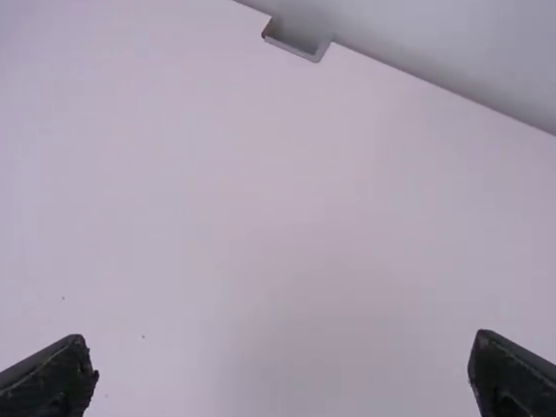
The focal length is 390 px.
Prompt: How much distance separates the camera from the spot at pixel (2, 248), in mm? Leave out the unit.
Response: 309

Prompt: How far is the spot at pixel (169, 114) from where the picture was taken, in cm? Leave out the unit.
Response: 35.4

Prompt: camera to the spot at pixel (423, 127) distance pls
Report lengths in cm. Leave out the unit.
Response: 35.9

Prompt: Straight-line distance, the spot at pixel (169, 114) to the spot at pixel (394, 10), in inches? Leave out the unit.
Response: 8.9

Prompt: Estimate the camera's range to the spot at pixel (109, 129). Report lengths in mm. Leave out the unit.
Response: 347

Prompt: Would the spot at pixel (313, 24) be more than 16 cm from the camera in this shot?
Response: yes

